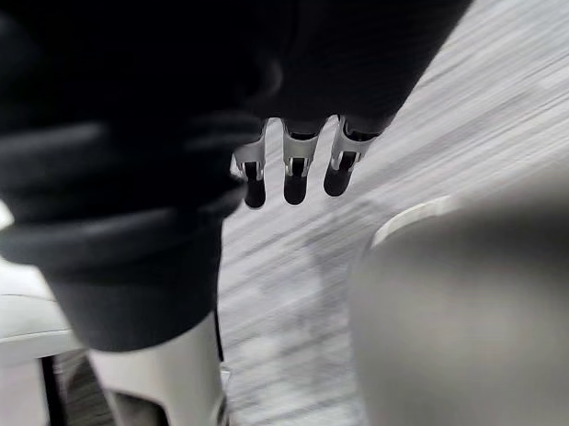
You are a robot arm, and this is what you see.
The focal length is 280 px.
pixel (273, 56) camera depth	2 inches
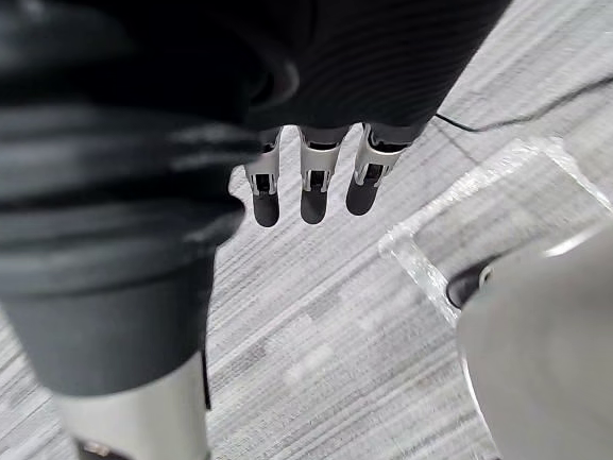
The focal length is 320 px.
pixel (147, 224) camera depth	2 inches
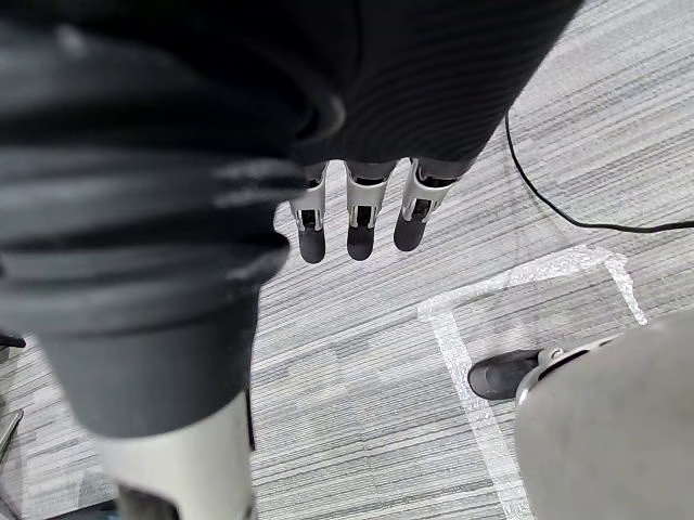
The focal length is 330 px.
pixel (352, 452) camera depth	24 inches
